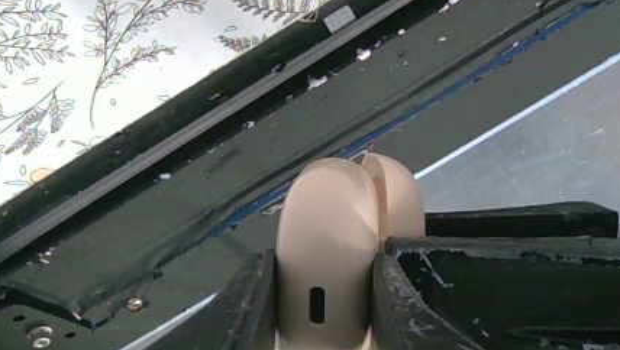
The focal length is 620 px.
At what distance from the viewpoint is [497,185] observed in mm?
454

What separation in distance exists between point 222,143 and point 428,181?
0.160 meters

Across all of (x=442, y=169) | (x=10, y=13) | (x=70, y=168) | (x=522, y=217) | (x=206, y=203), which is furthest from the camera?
(x=442, y=169)

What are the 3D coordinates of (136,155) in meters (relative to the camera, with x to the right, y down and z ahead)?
(-0.082, -0.009, 0.299)

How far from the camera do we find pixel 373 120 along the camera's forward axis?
0.341 metres

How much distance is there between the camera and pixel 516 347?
0.478ft

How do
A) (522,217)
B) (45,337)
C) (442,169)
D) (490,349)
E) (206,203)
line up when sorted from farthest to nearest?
(442,169), (45,337), (206,203), (522,217), (490,349)

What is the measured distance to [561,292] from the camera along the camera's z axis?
0.145 m

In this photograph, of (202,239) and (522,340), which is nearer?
(522,340)

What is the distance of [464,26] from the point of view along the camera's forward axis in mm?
312

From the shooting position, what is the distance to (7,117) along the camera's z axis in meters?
0.250

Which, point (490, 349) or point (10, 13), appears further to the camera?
point (10, 13)

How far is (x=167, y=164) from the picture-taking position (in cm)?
31.0

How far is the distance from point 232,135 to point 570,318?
0.198 metres

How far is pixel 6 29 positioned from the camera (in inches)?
8.72

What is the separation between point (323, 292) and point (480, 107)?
0.260 m

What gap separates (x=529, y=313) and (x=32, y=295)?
0.284 meters

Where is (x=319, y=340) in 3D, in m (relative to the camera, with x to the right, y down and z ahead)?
(0.002, 0.036, 0.136)

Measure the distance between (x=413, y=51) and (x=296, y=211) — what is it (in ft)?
0.639

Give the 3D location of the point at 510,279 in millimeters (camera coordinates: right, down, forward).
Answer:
(48, 25, 146)

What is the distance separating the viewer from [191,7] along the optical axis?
24.3 centimetres

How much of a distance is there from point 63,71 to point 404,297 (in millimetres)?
185

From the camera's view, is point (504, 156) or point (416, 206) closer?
point (416, 206)
